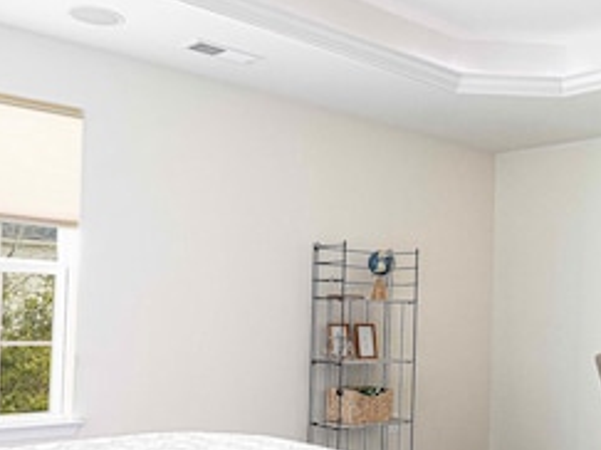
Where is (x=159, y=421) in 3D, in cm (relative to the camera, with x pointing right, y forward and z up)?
(-71, 448, -103)

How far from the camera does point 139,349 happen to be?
4.47m

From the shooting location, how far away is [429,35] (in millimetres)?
4663

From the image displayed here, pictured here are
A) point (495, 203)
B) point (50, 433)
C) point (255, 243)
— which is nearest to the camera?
point (50, 433)

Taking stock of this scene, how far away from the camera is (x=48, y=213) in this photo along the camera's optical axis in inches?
170

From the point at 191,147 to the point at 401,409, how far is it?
218 centimetres

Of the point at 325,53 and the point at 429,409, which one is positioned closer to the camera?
the point at 325,53

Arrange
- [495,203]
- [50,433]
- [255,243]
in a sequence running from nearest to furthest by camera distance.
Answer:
1. [50,433]
2. [255,243]
3. [495,203]

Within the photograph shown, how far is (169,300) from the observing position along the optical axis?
15.1 feet

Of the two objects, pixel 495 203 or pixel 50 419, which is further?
pixel 495 203

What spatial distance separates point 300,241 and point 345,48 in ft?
4.35

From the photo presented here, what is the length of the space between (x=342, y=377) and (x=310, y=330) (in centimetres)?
35

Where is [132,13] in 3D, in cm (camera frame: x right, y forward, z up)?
(-68, 394, 89)

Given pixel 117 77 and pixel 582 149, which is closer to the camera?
pixel 117 77

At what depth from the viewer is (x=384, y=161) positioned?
5.56 m

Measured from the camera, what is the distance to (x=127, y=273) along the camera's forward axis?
14.7ft

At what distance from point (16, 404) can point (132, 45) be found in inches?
71.2

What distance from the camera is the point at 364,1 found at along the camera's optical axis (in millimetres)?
4376

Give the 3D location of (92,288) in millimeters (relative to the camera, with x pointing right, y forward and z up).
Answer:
(-985, 4360, -326)

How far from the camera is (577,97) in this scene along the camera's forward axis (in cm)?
463

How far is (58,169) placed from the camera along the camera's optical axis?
4364 millimetres

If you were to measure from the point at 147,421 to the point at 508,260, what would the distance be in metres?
2.90

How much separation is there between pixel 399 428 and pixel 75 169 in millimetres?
2578
